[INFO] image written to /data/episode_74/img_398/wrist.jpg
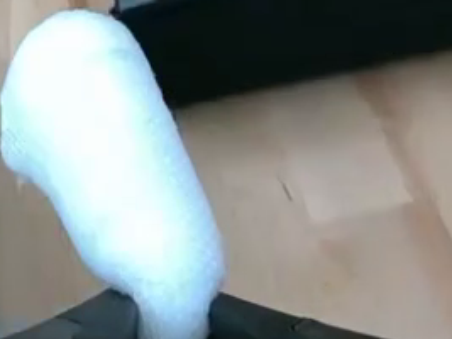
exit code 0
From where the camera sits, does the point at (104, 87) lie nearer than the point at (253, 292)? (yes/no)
yes
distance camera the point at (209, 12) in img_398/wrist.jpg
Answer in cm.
24.4 cm
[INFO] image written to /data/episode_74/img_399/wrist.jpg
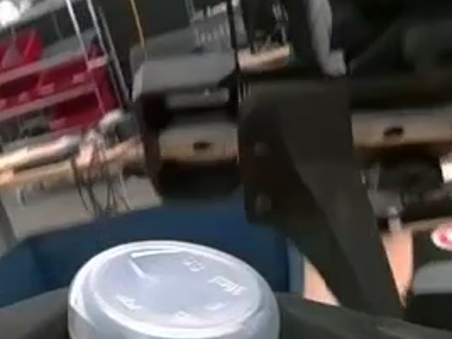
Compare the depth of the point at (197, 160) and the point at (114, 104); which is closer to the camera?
the point at (197, 160)
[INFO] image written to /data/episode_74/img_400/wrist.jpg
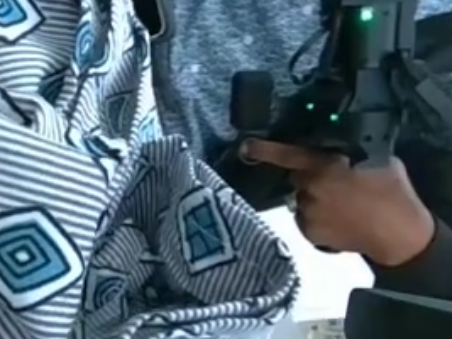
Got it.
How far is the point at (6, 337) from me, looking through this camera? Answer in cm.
8.4 cm
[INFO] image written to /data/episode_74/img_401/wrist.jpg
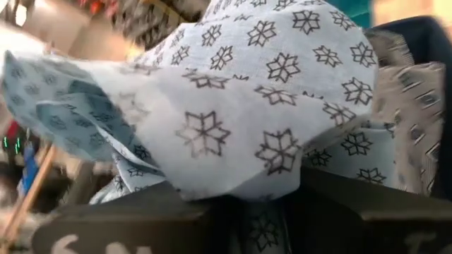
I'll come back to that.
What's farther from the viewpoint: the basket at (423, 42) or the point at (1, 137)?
the point at (1, 137)
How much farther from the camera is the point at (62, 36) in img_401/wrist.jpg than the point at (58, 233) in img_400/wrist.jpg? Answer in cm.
352.7 cm
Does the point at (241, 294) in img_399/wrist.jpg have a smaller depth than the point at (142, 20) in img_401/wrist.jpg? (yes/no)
yes
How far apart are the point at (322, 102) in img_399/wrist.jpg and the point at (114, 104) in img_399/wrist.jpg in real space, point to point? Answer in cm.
444.8 cm
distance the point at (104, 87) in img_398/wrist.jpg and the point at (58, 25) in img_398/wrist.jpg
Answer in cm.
1.8 cm
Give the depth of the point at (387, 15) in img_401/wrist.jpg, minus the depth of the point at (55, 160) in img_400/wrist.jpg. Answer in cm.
31.0 cm
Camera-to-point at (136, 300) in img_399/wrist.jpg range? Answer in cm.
8.4 cm
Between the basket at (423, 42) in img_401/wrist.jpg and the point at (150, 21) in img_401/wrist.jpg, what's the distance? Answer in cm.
298.3 cm
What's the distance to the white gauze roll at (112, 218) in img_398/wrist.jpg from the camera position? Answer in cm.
9.1 cm
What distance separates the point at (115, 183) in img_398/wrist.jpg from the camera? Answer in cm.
9.3 cm
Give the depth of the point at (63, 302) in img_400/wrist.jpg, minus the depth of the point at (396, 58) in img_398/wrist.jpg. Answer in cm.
-19.4 cm
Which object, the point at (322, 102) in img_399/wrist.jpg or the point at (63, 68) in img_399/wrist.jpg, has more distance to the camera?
the point at (63, 68) in img_399/wrist.jpg
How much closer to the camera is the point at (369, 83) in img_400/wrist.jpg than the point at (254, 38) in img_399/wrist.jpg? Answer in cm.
330.2 cm
